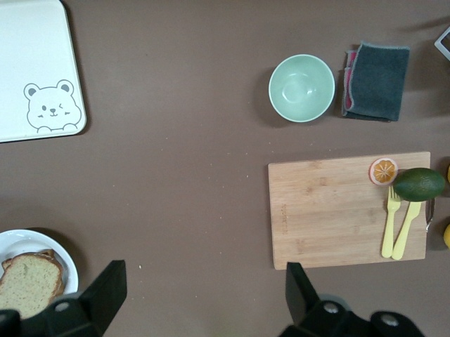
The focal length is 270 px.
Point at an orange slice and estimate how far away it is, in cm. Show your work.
Position in the image: (383, 171)
Edge pixels: (369, 171), (397, 171)
Apparent size = 397 - 369 = 28 px
Real size ≈ 5.7 cm
Distance from the camera = focal length × real size / apparent size = 270 × 5.7 / 28 = 55.0 cm
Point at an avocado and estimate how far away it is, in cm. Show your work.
Position in the image: (419, 184)
Edge pixels: (419, 168), (419, 201)
Apparent size = 201 - 168 = 33 px
Real size ≈ 6.3 cm
Distance from the camera = focal length × real size / apparent size = 270 × 6.3 / 33 = 51.5 cm
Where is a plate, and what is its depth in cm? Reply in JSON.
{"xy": [16, 241], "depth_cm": 59.9}
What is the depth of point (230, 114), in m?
0.55
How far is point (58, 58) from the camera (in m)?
0.54
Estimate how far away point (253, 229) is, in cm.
59.6
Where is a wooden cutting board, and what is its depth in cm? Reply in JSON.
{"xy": [328, 208], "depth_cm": 57.1}
